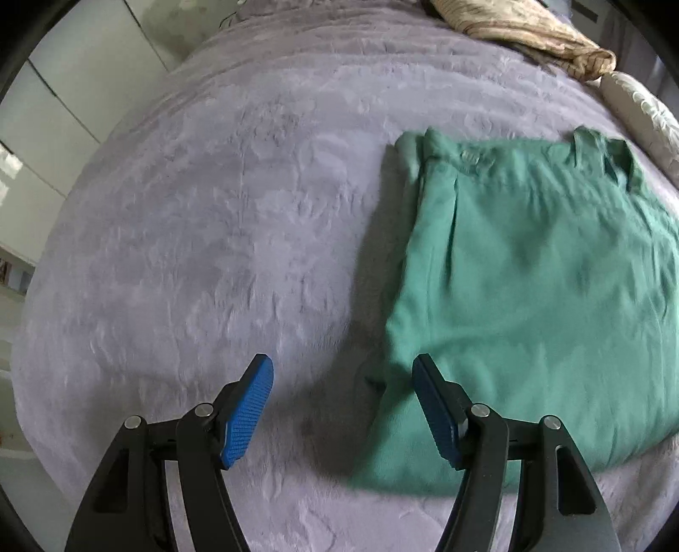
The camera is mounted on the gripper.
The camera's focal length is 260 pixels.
- the bed @ [211, 212] z distance from camera: 17.9 centimetres
- the green pants @ [530, 271] z distance from camera: 13.4 centimetres
- the spot at [480, 235] z distance from camera: 14.6 centimetres
- the spot at [233, 257] z distance from camera: 16.3 centimetres
